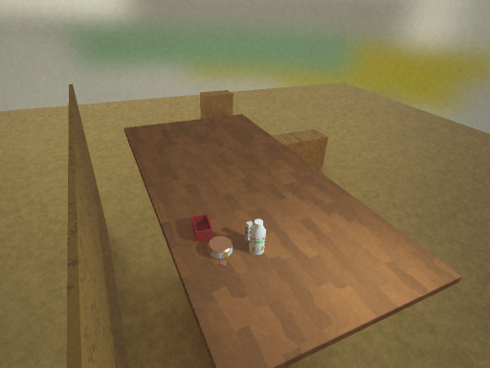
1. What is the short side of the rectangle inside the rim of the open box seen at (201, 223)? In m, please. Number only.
0.051
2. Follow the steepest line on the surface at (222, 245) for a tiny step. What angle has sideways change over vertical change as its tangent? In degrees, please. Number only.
88
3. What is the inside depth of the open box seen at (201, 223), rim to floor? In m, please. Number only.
0.039
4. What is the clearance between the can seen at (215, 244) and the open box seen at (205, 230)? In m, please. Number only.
0.025
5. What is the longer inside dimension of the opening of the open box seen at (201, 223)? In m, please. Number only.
0.085
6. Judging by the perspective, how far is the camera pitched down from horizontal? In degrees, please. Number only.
31
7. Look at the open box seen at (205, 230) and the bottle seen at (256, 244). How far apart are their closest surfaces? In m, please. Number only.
0.140
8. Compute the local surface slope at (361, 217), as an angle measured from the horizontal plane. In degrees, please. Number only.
0
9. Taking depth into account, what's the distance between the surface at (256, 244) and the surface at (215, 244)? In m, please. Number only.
0.138
